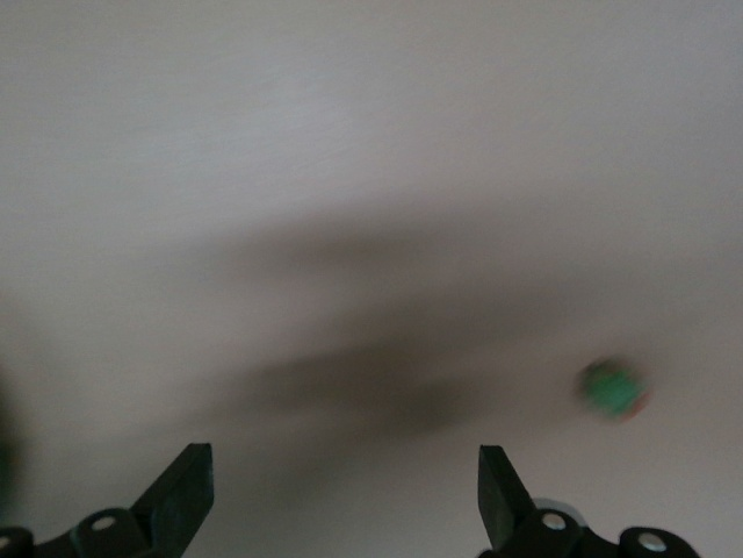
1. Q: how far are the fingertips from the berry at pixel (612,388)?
16.9 centimeters
